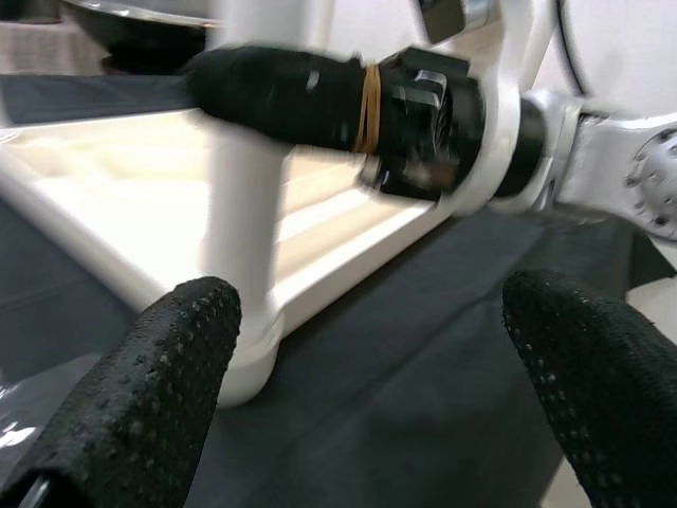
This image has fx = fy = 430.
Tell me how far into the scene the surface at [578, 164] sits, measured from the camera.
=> About 18.4 centimetres.
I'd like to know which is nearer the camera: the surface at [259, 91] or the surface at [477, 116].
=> The surface at [259, 91] sits closer.
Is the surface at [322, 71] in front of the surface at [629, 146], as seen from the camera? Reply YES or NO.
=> YES
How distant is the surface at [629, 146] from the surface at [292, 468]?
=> About 19.9 centimetres.
